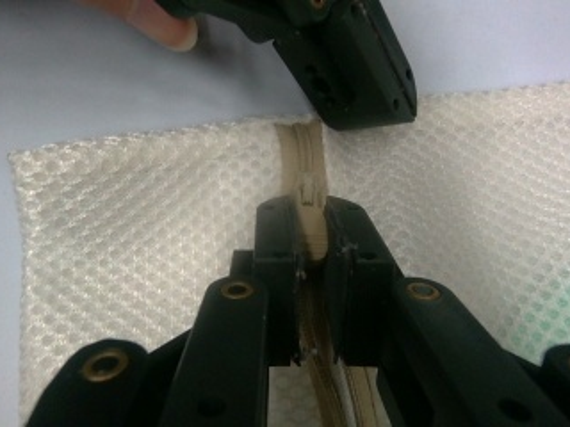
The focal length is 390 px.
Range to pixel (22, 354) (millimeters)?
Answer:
The depth is 103 millimeters.
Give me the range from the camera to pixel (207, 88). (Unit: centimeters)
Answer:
Maybe 13.2 centimeters.
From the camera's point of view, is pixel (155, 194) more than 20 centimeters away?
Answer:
nope
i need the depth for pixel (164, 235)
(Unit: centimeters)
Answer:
The depth is 11.2 centimeters.
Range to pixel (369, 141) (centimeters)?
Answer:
Around 12.6 centimeters.
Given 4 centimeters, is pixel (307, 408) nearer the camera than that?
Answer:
nope
